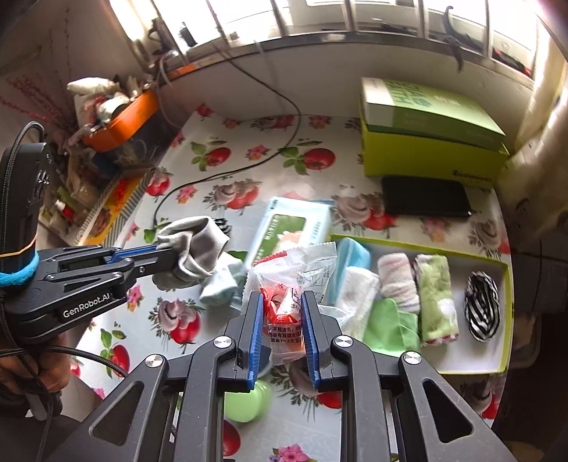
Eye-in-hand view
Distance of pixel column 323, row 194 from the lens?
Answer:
Roughly 37.8 cm.
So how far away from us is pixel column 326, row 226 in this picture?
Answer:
Roughly 28.3 cm.
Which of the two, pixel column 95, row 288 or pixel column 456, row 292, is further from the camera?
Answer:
Pixel column 456, row 292.
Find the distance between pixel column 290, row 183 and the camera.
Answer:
Roughly 41.0 cm.
